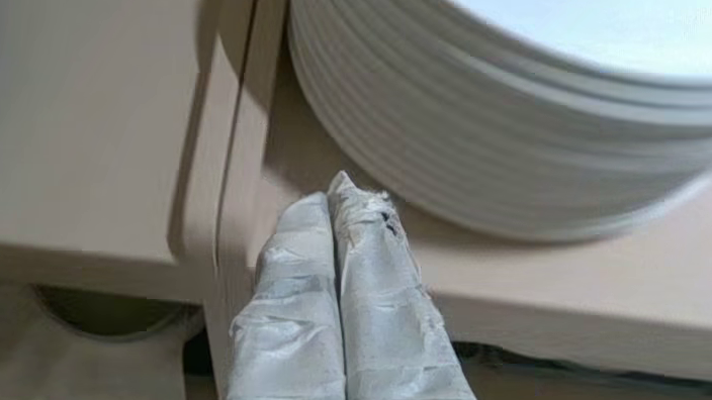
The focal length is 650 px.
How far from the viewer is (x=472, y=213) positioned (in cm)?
26.8

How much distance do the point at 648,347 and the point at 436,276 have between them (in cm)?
11.2

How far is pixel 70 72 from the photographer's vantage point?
315 millimetres

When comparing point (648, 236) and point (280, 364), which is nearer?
point (280, 364)

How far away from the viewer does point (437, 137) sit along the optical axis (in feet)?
0.791

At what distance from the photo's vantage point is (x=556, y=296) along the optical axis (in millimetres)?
294

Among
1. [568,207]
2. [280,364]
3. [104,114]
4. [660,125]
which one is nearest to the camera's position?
[280,364]

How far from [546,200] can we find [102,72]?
0.717 feet

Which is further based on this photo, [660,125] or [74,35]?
[74,35]

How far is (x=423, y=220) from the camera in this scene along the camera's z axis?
302 mm

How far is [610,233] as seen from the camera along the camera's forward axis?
11.74 inches

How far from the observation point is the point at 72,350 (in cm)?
67.0

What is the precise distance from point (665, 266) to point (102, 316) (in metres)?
0.555

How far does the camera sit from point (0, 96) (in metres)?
0.302

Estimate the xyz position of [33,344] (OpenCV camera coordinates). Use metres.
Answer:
(-0.354, 0.159, 0.666)

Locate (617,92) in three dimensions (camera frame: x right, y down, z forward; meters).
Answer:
(0.073, -0.030, 0.195)

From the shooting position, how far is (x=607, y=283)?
0.985ft

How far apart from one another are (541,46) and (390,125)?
0.075 meters

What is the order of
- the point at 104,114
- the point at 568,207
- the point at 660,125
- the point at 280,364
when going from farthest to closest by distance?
the point at 104,114 > the point at 568,207 > the point at 660,125 > the point at 280,364

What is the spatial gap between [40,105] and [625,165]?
25.6cm

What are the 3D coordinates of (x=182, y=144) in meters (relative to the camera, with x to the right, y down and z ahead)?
(-0.084, -0.026, 0.306)

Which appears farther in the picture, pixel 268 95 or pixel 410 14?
pixel 268 95

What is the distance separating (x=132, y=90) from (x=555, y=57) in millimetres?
207
